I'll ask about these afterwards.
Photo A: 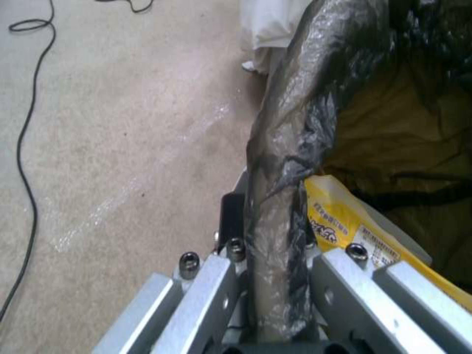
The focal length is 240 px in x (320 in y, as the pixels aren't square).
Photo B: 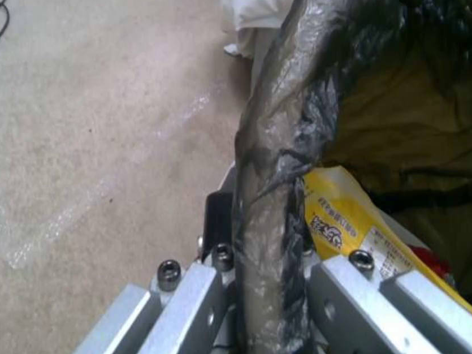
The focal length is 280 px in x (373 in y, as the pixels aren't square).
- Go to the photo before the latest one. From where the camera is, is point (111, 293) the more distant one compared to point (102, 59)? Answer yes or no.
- No
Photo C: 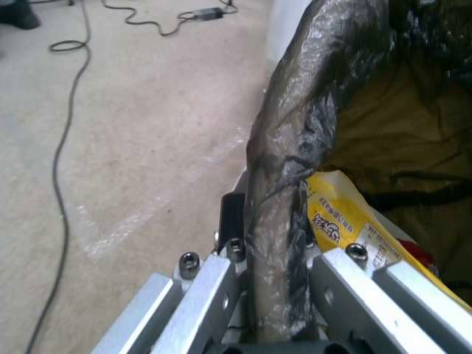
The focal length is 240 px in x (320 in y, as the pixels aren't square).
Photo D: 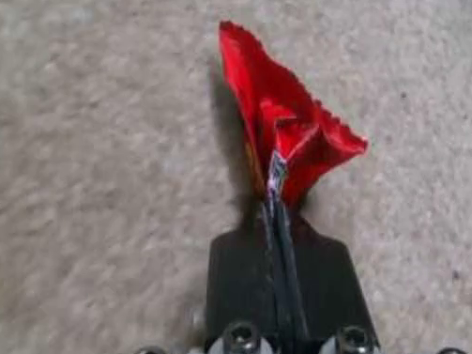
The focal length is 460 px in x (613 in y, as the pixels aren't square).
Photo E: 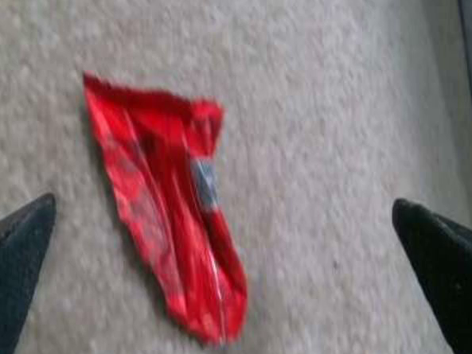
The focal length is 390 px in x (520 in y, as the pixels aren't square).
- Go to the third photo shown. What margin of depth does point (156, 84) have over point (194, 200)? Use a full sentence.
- From the camera, point (156, 84) is more distant than point (194, 200) by 28.6 cm.
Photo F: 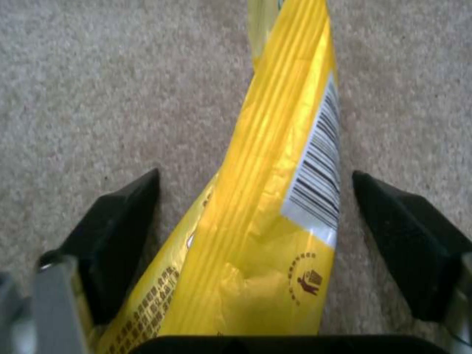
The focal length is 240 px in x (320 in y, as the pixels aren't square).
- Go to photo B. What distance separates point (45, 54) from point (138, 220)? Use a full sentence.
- The direct distance between point (45, 54) and point (138, 220) works out to 55.5 cm.
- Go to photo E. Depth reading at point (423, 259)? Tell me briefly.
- In camera coordinates, point (423, 259) has a depth of 11.3 cm.
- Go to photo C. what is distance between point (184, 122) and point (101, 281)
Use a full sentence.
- The direct distance between point (184, 122) and point (101, 281) works out to 43.1 cm.
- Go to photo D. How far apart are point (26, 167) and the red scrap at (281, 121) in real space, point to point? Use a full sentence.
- The estimated distance from the red scrap at (281, 121) to point (26, 167) is 7.6 cm.
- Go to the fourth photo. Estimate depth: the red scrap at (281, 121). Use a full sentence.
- The red scrap at (281, 121) has a depth from the camera of 14.8 cm.
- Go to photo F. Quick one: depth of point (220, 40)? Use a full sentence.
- From where the picture was taken, point (220, 40) is about 14.0 cm away.
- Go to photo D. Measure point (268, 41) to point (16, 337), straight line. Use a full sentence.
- The vector from point (268, 41) to point (16, 337) has a length of 13.4 cm.
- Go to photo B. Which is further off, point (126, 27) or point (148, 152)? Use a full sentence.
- Comparing how far point (126, 27) and point (148, 152) are from the camera, the farther is point (126, 27).
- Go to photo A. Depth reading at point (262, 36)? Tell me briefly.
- Point (262, 36) appears at a camera distance of 55.3 cm.
